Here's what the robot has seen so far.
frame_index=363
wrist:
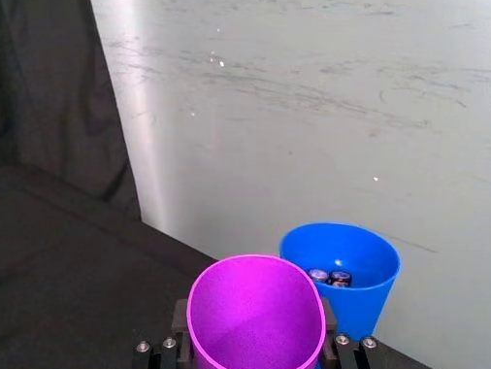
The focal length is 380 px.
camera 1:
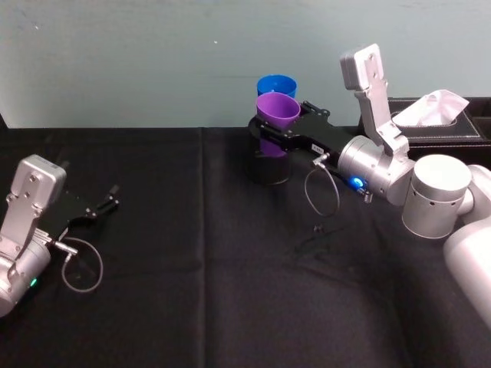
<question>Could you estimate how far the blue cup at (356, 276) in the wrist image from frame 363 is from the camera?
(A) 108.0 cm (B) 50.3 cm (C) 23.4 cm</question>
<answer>C</answer>
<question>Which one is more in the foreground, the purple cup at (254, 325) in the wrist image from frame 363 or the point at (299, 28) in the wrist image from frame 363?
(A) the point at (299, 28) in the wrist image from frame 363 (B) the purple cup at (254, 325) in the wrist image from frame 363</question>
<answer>B</answer>
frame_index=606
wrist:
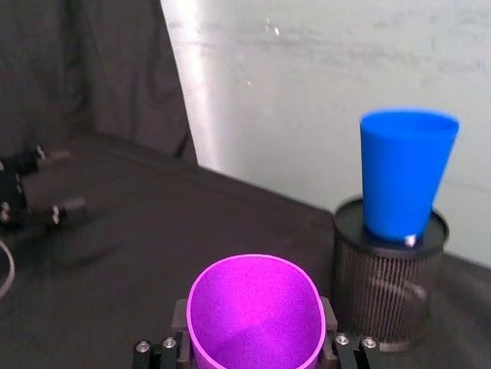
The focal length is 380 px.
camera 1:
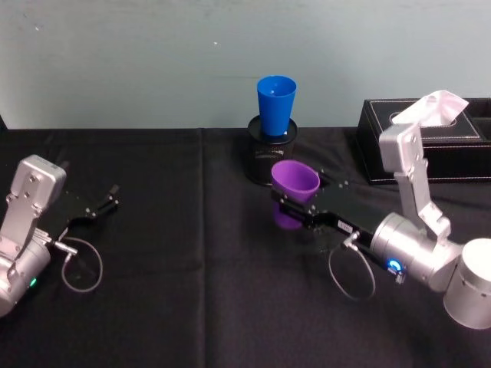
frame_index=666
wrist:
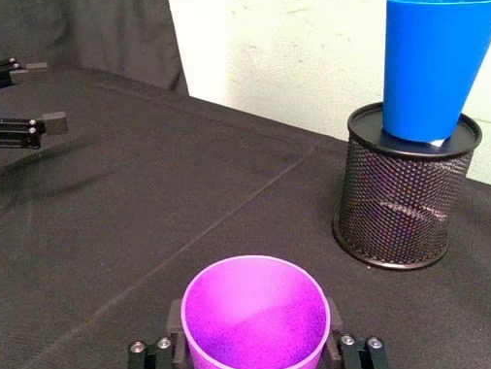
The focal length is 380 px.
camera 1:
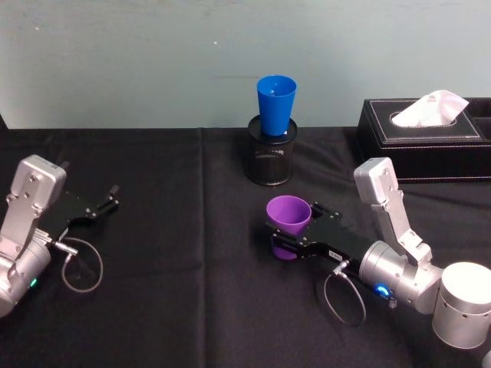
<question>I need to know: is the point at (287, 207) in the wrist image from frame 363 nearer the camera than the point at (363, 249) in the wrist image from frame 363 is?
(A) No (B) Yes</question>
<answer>A</answer>
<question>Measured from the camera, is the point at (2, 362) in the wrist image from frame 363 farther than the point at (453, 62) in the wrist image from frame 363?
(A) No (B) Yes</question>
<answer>A</answer>
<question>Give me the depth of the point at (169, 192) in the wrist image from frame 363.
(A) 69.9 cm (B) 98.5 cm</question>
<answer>B</answer>
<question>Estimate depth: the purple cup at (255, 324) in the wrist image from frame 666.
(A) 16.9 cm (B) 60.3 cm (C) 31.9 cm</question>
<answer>A</answer>
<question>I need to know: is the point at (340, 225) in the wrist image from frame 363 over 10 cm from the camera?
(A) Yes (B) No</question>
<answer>A</answer>
